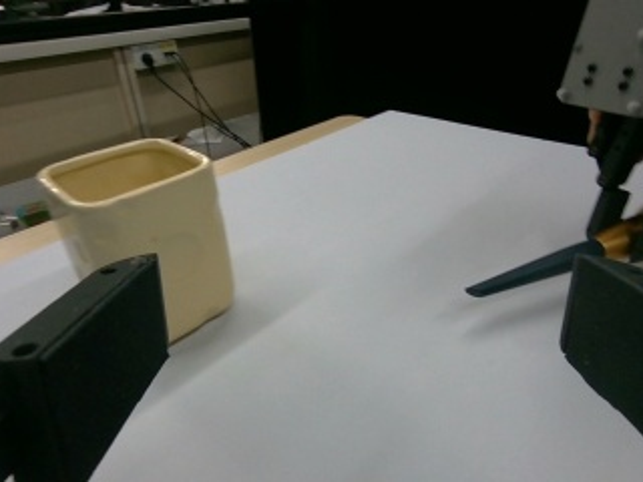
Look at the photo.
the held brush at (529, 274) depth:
11 inches
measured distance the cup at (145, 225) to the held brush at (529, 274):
9 inches
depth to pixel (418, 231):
15 inches
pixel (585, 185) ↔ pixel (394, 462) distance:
15 inches
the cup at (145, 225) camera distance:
9 inches
